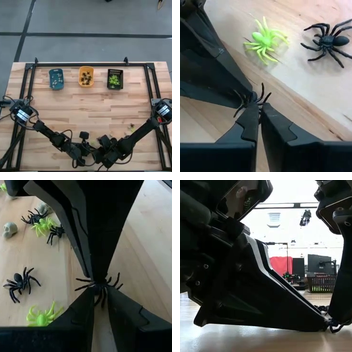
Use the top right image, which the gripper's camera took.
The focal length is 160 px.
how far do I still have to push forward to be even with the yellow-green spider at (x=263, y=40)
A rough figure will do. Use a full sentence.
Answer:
Depth-wise, along the approach, the yellow-green spider at (x=263, y=40) lies in front of the fingers by 2 centimeters.
